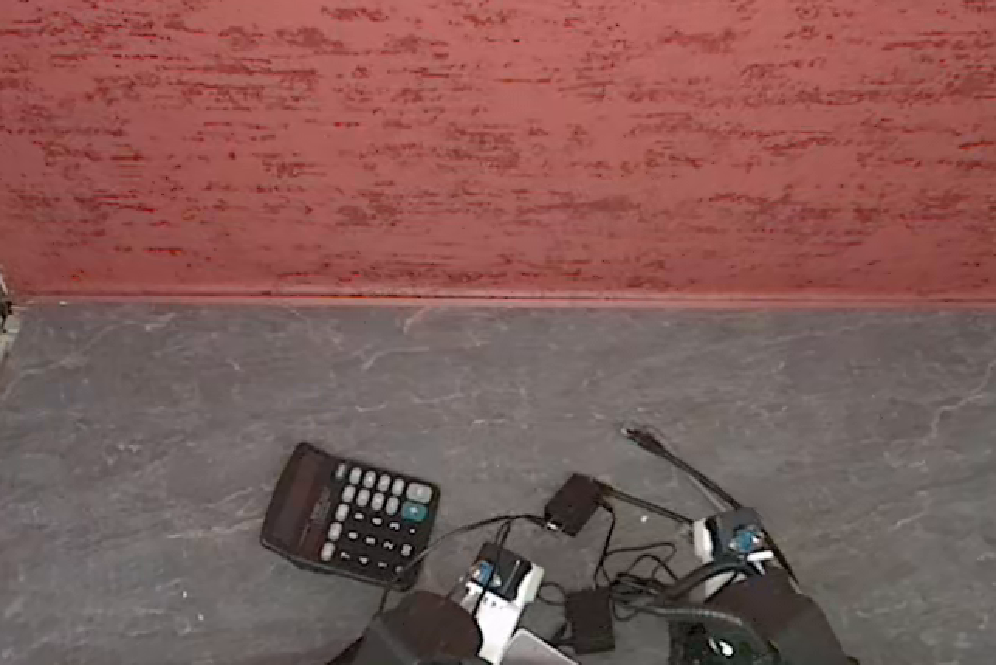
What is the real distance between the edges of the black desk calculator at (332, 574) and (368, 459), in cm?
11.7
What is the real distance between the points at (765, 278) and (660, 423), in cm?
24.3
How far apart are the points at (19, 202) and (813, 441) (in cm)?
85.6
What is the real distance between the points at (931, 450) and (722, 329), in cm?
25.1
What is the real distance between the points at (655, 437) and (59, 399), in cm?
60.9
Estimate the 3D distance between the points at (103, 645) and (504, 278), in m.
0.575
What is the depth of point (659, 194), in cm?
115.3
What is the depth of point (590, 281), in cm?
126.0
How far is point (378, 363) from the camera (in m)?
1.188
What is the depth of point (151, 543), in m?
1.047
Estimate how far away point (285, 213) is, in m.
1.176
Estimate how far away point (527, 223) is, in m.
1.186
